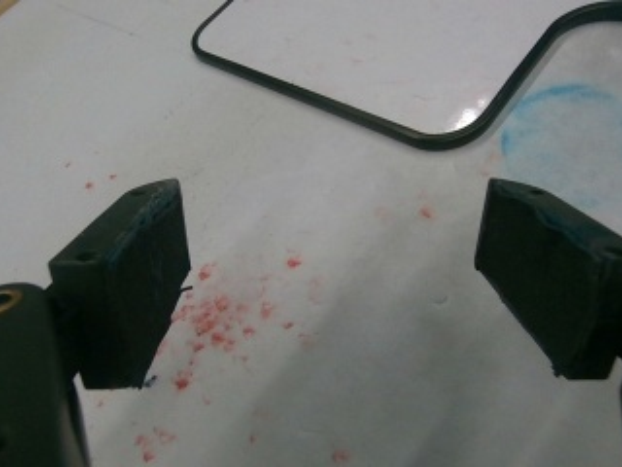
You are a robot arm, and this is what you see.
pixel [162, 154] depth estimate (inches): 7.3
pixel [387, 117] distance from lens (inches): 6.1
depth of pixel [465, 86] (inches): 6.0
pixel [310, 281] camera range (inches): 5.3
